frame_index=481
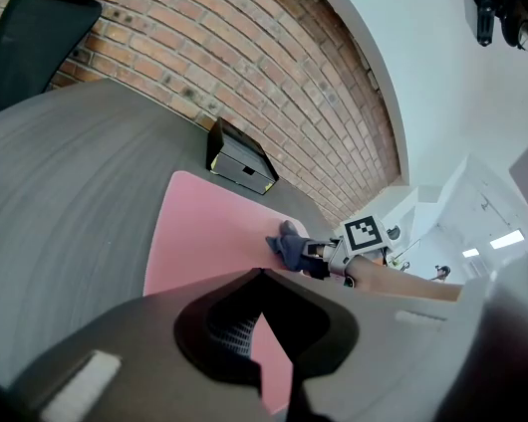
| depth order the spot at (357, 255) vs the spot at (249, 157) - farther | the spot at (249, 157) |
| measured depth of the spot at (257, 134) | 0.574m |
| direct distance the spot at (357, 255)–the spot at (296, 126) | 0.579m |
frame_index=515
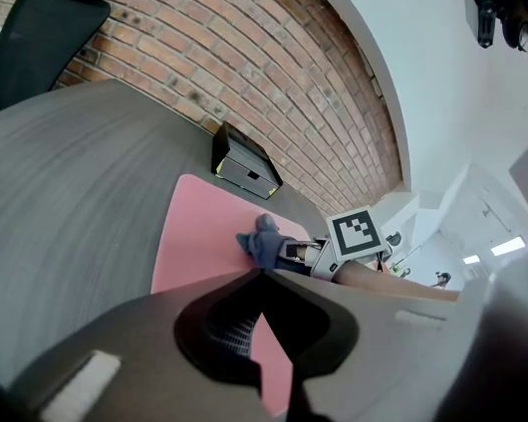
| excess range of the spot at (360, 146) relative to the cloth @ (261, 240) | 0.450m |
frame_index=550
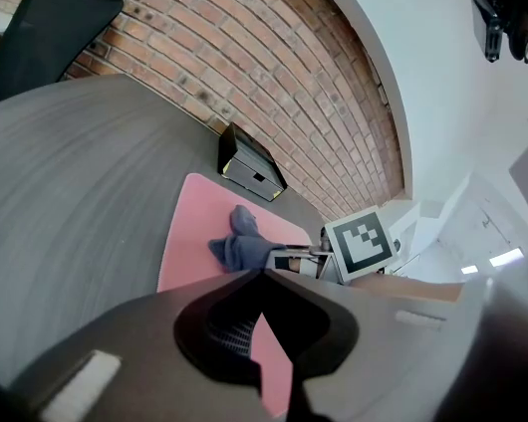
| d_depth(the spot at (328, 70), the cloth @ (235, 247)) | 0.189m |
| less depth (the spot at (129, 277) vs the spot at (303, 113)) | the spot at (129, 277) |
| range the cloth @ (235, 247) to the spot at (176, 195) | 0.127m |
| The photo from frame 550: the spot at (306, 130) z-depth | 0.590m |
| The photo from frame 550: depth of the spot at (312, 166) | 0.731m |
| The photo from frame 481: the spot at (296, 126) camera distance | 0.591m |
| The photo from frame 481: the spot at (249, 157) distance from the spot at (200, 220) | 0.287m |
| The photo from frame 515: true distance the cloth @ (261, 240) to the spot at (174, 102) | 0.550m |
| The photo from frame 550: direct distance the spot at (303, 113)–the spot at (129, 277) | 0.696m |
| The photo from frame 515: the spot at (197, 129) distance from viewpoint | 0.462m |
